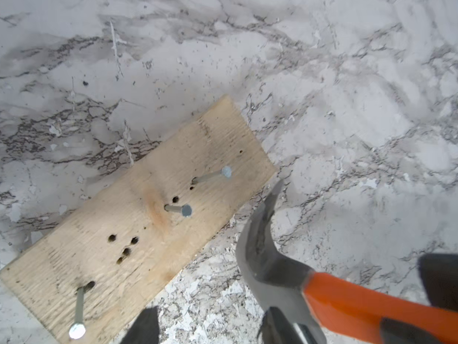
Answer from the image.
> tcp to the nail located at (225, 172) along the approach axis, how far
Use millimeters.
108 millimeters ahead.
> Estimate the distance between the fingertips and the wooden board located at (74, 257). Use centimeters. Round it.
Distance is 11 centimeters.
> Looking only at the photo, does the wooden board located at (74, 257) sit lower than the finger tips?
No.
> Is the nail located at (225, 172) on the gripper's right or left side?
Right, judging by the image.
